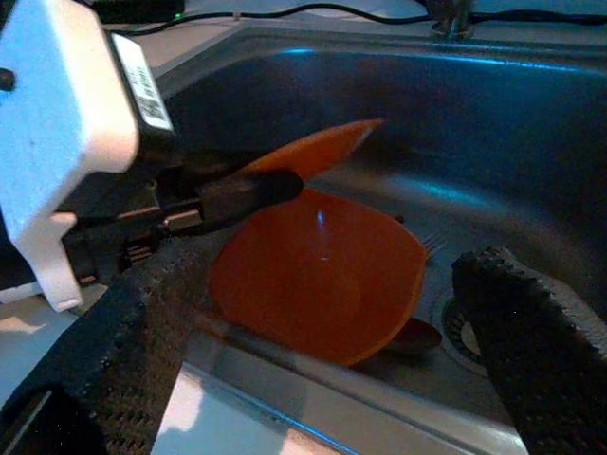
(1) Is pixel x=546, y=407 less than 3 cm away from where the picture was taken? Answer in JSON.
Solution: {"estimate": false}
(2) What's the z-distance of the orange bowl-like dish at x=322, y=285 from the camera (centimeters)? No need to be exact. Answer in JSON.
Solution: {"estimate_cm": 39}
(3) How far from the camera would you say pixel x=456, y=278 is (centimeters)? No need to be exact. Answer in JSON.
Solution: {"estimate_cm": 10}
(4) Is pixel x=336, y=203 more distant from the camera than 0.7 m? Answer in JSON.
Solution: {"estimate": false}
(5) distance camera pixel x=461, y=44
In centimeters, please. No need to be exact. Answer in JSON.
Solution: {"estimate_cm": 39}
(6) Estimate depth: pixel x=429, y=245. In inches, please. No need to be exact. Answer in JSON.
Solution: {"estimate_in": 17}
